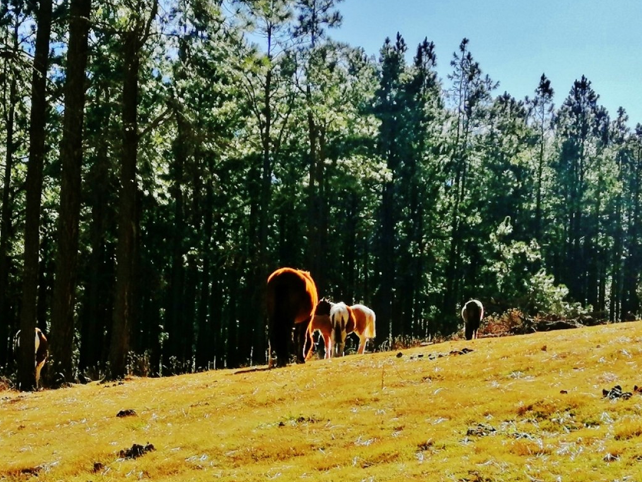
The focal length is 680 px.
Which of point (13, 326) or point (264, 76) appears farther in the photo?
point (13, 326)

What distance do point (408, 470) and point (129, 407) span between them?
583cm

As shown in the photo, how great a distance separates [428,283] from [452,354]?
139 feet

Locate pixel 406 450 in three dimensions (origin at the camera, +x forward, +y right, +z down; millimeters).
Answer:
(6562, 827, 2017)

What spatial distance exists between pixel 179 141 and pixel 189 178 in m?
1.06

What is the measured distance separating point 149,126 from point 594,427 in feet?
43.9

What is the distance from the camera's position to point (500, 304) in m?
47.4

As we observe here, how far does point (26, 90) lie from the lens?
53.3 feet

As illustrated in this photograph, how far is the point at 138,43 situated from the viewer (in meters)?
16.4

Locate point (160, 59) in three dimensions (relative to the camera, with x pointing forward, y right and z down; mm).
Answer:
(20797, -4935, -5573)

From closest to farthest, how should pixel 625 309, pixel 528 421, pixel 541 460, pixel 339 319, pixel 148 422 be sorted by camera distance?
pixel 541 460
pixel 528 421
pixel 148 422
pixel 339 319
pixel 625 309

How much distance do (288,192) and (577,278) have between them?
1693 inches

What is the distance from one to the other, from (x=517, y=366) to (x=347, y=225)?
134 ft

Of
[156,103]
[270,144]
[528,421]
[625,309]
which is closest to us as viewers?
[528,421]

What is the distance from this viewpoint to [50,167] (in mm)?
26572

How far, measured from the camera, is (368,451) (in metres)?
6.69

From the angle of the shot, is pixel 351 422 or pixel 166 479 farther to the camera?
pixel 351 422

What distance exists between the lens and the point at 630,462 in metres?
5.44

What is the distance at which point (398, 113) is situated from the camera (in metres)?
48.3

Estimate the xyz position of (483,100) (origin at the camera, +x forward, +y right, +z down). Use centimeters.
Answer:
(5842, 1378, -1187)

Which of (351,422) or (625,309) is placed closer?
(351,422)

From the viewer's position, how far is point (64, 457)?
300 inches

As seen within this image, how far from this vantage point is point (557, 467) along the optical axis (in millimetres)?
5572
